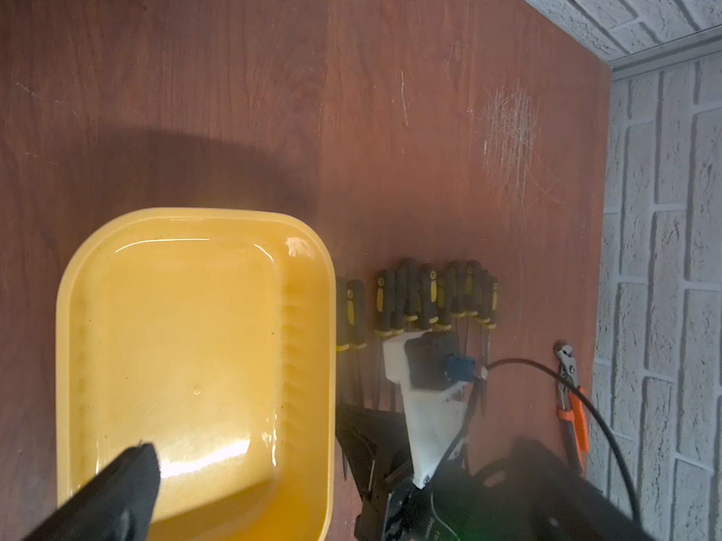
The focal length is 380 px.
> How far away does the yellow storage box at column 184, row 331 sit from the point where this was shot? Answer in a sentence.
The yellow storage box has a depth from the camera of 10.9 in.
> left or right to line up w/ the yellow storage box? Answer in a sentence.
From the hand's current position, the yellow storage box is to the left.
